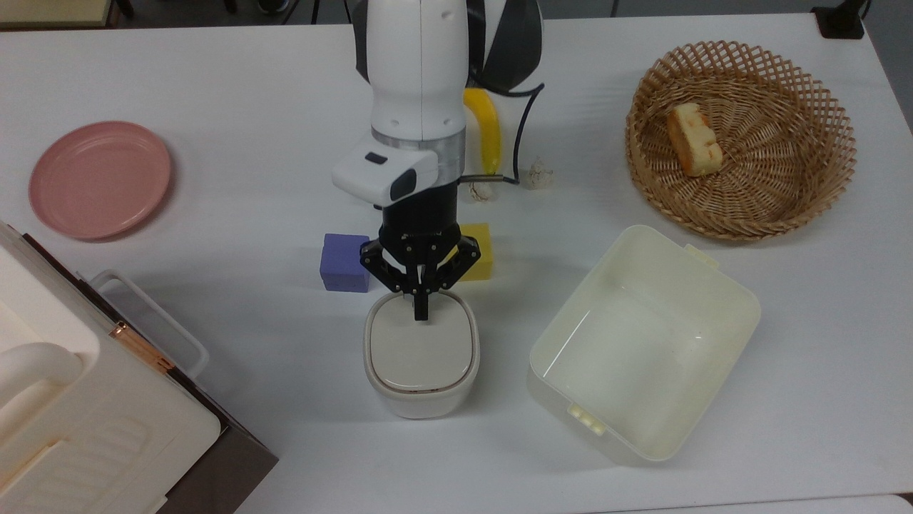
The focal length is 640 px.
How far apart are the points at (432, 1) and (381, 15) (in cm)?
4.3
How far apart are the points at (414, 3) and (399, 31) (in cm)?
2.4
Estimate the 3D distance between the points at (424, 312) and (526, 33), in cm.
30.5
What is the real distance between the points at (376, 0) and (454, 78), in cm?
8.6
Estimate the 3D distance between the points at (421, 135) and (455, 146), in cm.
3.8
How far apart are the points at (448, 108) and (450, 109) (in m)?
0.003
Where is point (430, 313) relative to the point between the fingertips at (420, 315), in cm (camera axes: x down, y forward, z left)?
-0.2, -0.9, -1.2
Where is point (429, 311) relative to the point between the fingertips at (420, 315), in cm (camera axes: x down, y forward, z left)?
-0.5, -1.0, -1.1
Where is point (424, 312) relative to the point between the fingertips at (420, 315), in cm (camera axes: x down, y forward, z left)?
-0.5, -1.6, -0.6
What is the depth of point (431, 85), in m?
0.522
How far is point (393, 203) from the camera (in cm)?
59.8
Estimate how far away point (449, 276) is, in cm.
67.3
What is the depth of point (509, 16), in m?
0.587
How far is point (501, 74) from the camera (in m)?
0.614
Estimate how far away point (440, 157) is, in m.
0.563
